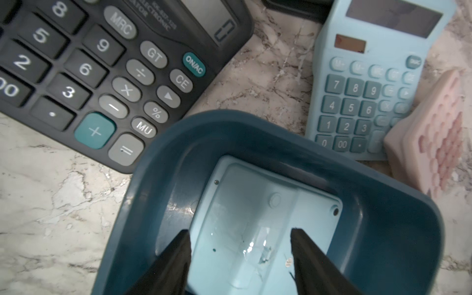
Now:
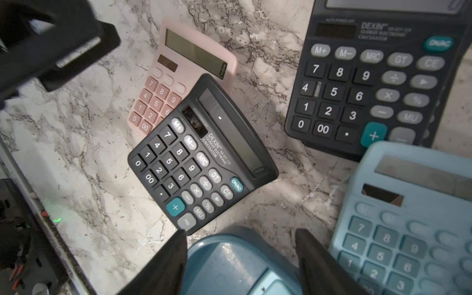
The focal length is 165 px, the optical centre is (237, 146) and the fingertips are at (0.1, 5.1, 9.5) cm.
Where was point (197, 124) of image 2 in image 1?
out of view
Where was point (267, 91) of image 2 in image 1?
out of view
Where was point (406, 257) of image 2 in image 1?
[368, 101]
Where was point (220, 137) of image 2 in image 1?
out of view
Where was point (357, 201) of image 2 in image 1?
[331, 57]
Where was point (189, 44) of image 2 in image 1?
out of view
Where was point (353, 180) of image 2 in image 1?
[326, 33]
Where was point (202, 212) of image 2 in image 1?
[148, 125]
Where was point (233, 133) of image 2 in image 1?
out of view
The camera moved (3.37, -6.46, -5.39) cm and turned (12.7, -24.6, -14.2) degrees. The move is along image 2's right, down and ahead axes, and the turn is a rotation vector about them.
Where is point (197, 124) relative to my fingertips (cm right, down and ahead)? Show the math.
In image 1: out of view, so can't triangulate
Estimated depth ≈ 17.6 cm
Right of the camera ≈ -4.3 cm
Down from the camera ≈ -2.2 cm
From the fingertips = (right, down, depth) − fingertips = (-4.3, -2.2, 17.6) − (0.1, 5.1, 9.5) = (-4.4, -7.3, 8.1) cm
Would closing now pinch that exact spot? no
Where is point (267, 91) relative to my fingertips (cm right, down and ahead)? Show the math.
In image 1: out of view, so can't triangulate
Estimated depth ≈ 21.2 cm
Right of the camera ≈ 3.9 cm
Down from the camera ≈ -6.6 cm
From the fingertips = (right, down, depth) − fingertips = (3.9, -6.6, 21.2) − (0.1, 5.1, 9.5) = (3.8, -11.7, 11.7) cm
Would closing now pinch that exact spot? no
